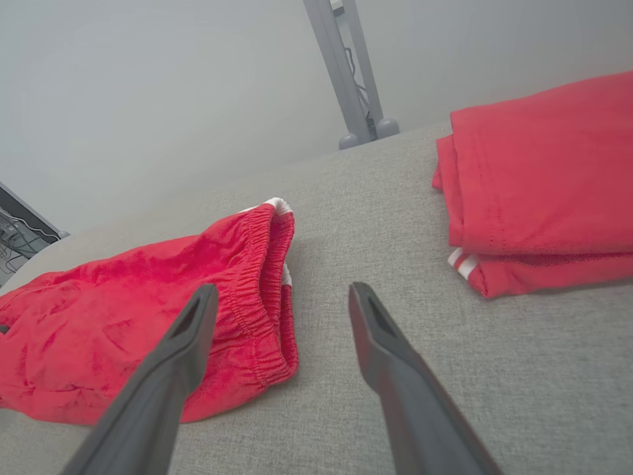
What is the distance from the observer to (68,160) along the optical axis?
712mm

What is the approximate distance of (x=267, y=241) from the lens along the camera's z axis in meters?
0.19

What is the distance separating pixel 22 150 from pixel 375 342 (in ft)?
3.20

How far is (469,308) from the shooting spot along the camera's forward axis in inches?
6.92

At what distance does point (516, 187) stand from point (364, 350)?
151mm

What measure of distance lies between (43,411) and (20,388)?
0.03 meters

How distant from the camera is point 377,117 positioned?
612mm

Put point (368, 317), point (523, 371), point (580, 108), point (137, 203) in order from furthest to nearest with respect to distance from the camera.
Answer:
point (137, 203), point (580, 108), point (523, 371), point (368, 317)

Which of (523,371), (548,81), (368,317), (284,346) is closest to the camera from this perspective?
(368,317)

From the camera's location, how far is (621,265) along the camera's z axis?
0.15 metres

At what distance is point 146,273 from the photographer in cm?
24.0

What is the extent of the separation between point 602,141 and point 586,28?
16.95 inches

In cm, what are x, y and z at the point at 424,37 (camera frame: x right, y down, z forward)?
(16.5, -30.8, 51.1)

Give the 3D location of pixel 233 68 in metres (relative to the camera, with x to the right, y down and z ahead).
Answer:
(-0.146, -0.301, 0.556)

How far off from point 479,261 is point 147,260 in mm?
222

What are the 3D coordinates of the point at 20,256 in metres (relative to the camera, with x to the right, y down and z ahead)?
(-1.290, 0.083, 1.253)

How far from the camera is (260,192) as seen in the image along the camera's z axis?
1.161 ft

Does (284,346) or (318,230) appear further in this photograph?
(318,230)

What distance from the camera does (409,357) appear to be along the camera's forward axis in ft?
0.25

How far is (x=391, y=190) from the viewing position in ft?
0.90

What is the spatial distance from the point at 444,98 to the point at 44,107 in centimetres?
79.4

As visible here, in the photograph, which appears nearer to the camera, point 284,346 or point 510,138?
point 284,346

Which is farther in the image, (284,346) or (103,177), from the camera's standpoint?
(103,177)
